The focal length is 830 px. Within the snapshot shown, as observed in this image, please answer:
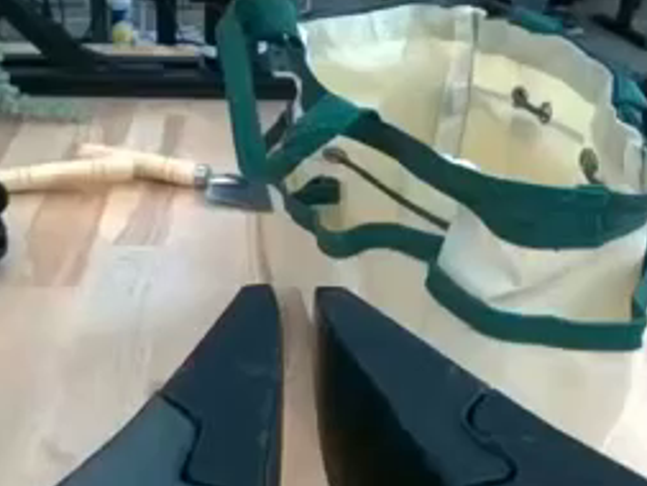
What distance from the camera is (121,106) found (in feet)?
2.299

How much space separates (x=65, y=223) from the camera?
503mm

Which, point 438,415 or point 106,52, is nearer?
point 438,415

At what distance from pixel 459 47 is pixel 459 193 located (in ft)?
0.569

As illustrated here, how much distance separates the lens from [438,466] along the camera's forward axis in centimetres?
6.5

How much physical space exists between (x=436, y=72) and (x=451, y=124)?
0.027 meters

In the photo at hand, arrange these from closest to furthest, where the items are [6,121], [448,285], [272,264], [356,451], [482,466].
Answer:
[482,466]
[356,451]
[448,285]
[272,264]
[6,121]

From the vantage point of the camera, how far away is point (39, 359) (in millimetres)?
379

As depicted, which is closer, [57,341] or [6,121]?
[57,341]

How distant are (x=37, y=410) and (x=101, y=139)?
32.4cm

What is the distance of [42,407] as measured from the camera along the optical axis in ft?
1.151

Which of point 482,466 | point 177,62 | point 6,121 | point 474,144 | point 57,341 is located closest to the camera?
point 482,466

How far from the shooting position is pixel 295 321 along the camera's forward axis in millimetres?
427

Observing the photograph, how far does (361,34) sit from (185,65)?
0.385 m

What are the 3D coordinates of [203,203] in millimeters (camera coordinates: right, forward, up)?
(-80, 543, 26)

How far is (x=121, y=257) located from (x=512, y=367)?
26.1 cm

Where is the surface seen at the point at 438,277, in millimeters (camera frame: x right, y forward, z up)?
(36, 274, -11)

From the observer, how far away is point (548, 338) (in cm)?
26.8

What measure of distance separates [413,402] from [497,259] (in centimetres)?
19.5

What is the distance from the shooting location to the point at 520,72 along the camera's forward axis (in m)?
0.392

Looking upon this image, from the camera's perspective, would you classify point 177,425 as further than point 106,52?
No

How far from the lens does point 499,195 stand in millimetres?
259

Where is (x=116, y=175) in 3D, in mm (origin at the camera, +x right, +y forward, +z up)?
(-140, 552, 46)
